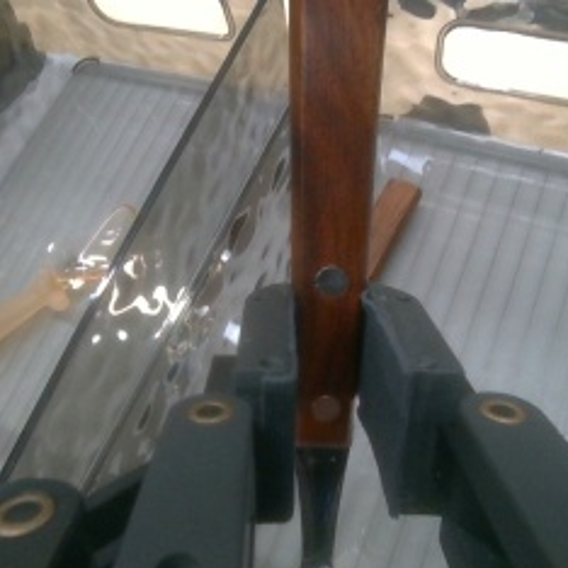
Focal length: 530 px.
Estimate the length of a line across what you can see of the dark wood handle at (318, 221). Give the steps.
Physical span ≈ 1.2 cm
Opposite edges: (291, 219), (366, 225)
Apparent span = sqrt((366 - 291)^2 + (225 - 219)^2) = 75 px
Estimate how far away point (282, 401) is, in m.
0.07
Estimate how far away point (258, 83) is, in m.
0.22
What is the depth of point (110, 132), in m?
0.29
